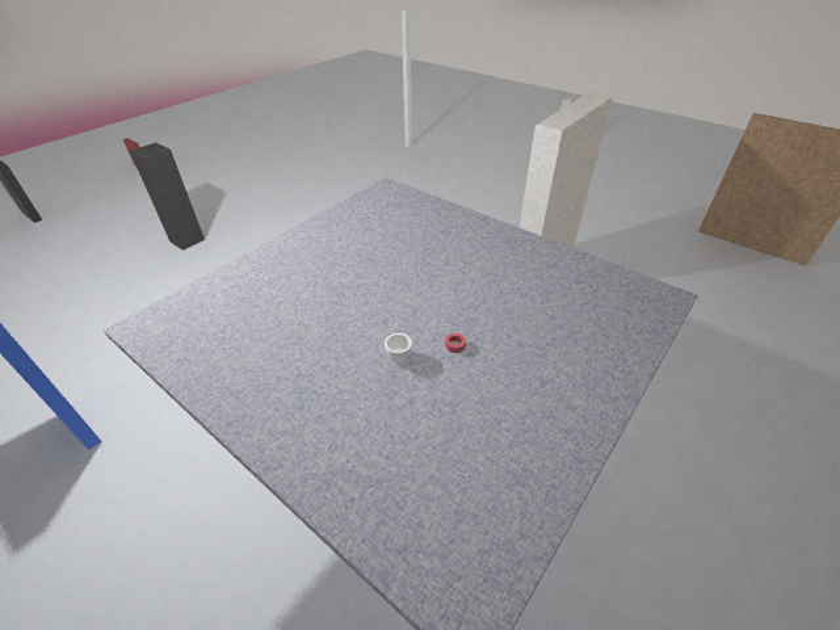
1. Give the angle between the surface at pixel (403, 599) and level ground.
1 degree
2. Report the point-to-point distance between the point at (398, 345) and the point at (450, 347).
5.1 inches
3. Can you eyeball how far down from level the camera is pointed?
43 degrees
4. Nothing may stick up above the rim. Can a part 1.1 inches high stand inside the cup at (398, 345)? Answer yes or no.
yes
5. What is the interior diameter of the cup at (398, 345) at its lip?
2.2 inches
